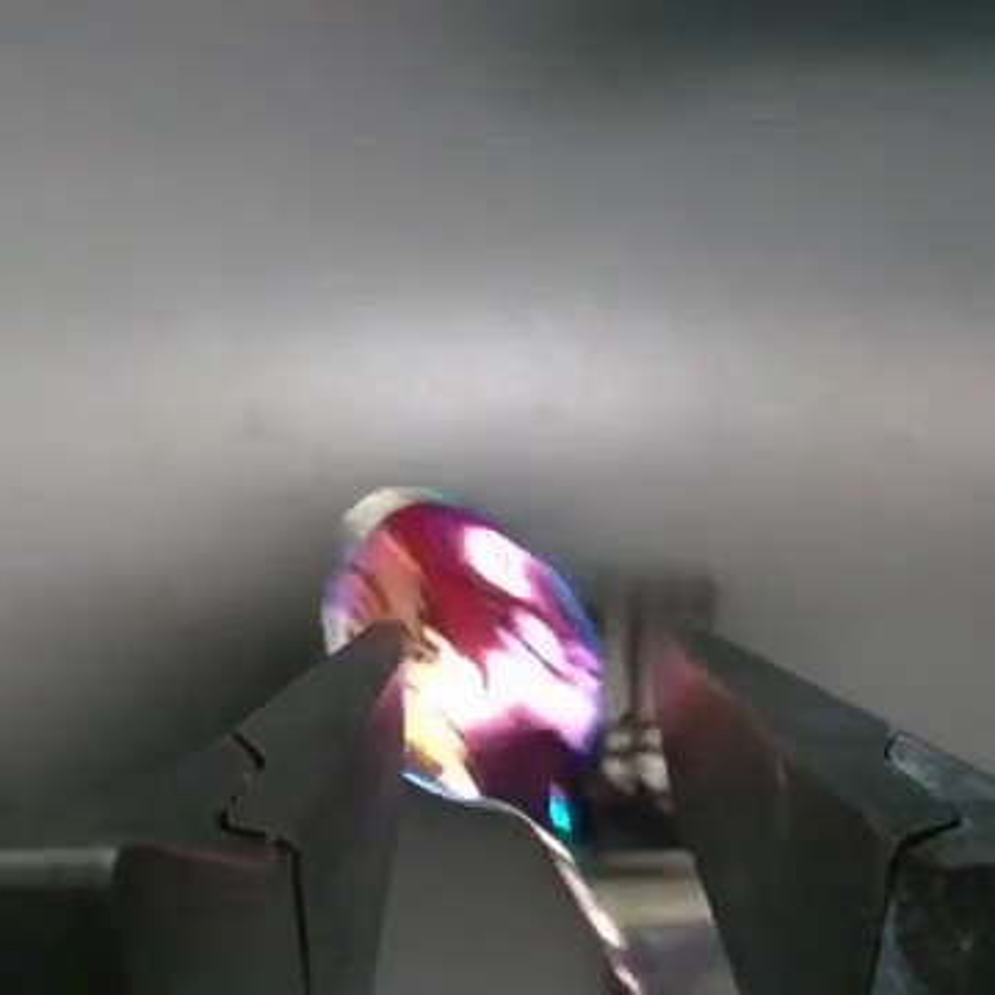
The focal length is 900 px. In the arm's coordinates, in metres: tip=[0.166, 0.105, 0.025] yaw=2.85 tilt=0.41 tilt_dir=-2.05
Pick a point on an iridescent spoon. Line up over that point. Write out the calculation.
Iridescent spoon: pixel (471, 650)
Where the gripper would land: (512, 648)
Offset right in the picture: about -0.006 m
Offset up in the picture: about -0.001 m
Picture right, in the arm's axes = (cos(yaw), sin(yaw)) = (cos(2.85), sin(2.85)) = (-0.958, 0.287)
Picture up, in the arm's axes = (-sin(yaw), cos(yaw)) = (-0.287, -0.958)
Move = offset right * picture right + offset up * picture up = -0.006 * (-0.958, 0.287) + (-0.001) * (-0.287, -0.958) = (0.006, -0.001) m
Target = tip + move = (0.166, 0.105) + (0.006, -0.001) = (0.172, 0.104) m
Length of the move = sqrt(0.006^2 + (-0.001)^2) = 0.006 m
Already lined up (within 0.02 m)? 0.006 < 0.02, so yes
